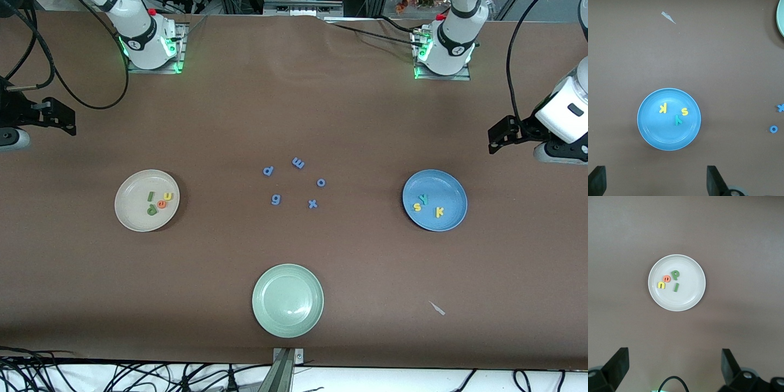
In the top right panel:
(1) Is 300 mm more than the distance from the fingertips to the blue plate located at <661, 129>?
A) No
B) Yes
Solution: A
